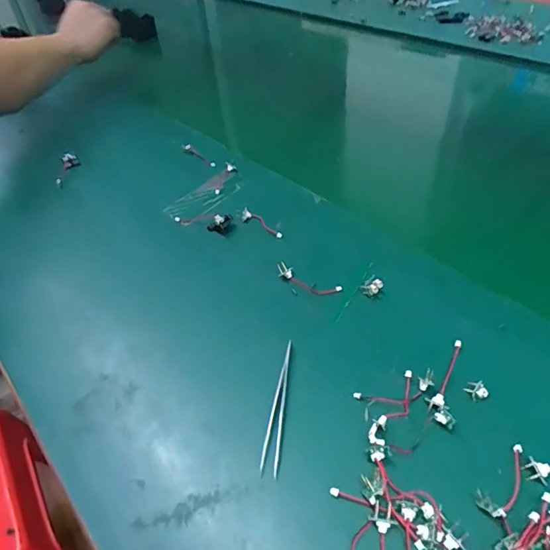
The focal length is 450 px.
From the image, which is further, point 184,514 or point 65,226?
point 65,226

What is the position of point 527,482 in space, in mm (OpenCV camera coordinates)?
(153, 126, 272)

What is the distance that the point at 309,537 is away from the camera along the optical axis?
26.1cm

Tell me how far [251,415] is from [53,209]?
1.729 ft

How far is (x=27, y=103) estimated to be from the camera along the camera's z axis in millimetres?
715

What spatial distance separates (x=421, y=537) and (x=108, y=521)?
0.189 meters

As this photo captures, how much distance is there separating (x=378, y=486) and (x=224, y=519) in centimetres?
9.6

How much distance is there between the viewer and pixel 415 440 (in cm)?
29.3

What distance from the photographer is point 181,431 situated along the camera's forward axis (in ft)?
1.044

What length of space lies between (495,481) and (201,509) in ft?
0.597

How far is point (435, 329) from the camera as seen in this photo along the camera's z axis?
1.185 ft

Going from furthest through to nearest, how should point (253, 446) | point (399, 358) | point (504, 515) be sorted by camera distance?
1. point (399, 358)
2. point (253, 446)
3. point (504, 515)

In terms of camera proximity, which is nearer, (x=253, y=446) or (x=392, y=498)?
(x=392, y=498)

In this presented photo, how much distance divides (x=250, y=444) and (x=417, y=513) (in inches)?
4.37

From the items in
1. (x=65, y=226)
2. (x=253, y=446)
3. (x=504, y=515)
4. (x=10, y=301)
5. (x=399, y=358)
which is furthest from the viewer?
(x=10, y=301)

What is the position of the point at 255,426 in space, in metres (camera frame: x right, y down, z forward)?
(-0.014, 0.106, 0.312)

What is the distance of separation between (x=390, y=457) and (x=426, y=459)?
2.3 cm

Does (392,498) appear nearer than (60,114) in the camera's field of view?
Yes

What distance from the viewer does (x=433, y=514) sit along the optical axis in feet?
0.852

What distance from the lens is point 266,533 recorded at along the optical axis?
0.265 meters

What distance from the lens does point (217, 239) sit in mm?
497

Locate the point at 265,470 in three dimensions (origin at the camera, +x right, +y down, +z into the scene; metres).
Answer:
(-0.006, 0.126, 0.289)

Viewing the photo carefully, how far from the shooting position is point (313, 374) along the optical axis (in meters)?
0.342
